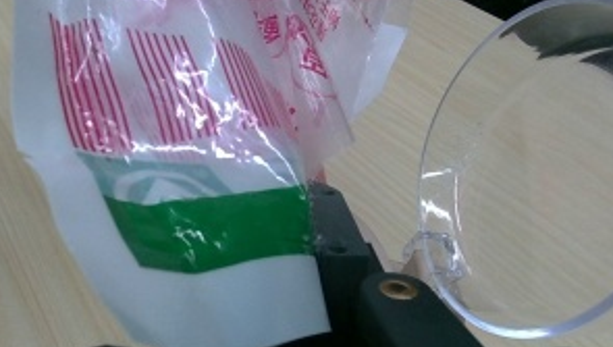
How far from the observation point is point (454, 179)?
15.1 cm

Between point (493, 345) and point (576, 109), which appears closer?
point (576, 109)

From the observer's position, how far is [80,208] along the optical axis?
0.06 meters

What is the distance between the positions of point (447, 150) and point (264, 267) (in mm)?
98

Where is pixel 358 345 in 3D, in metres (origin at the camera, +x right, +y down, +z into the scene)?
(0.009, 0.029, 0.077)

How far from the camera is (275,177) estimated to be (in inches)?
2.86

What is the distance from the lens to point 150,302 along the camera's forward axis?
0.06 meters

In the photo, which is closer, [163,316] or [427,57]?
[163,316]

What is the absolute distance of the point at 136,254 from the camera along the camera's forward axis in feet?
0.20

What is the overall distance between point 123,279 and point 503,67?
0.388 feet

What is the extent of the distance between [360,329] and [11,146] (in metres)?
0.30

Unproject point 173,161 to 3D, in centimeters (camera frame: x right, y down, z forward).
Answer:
(-2.0, -0.2, 6.6)

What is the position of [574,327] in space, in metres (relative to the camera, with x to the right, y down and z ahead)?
(0.050, 0.029, 0.090)

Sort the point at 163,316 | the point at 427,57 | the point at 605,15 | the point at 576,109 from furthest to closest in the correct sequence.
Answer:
1. the point at 427,57
2. the point at 576,109
3. the point at 605,15
4. the point at 163,316

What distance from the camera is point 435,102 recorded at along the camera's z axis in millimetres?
391

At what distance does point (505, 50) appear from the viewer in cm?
13.1

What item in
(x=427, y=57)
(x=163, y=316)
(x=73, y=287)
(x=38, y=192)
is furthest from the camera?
(x=427, y=57)

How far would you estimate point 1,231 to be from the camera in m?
0.24

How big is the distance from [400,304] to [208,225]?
32 millimetres

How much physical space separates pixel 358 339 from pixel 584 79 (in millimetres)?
99

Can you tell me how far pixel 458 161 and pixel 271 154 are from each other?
0.310ft

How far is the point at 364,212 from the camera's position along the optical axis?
0.960 feet
